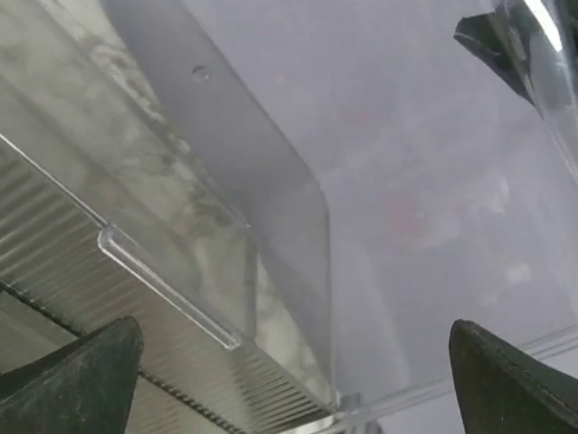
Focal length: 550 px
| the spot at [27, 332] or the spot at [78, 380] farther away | the spot at [27, 332] |
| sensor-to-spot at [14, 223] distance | 18.0 cm |
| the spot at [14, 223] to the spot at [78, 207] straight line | 2.2 cm |
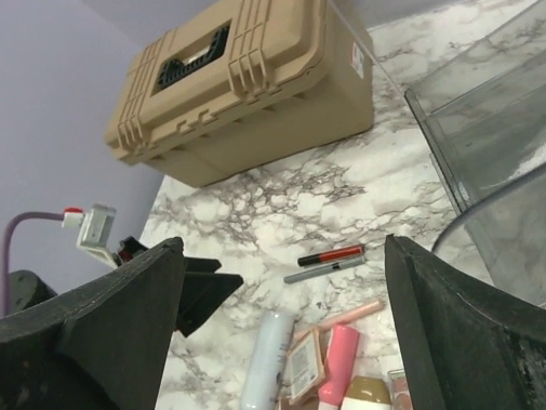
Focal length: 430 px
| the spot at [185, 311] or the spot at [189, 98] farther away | the spot at [189, 98] |
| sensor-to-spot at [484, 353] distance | 6.9 cm |
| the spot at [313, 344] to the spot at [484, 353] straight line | 46.9 cm |
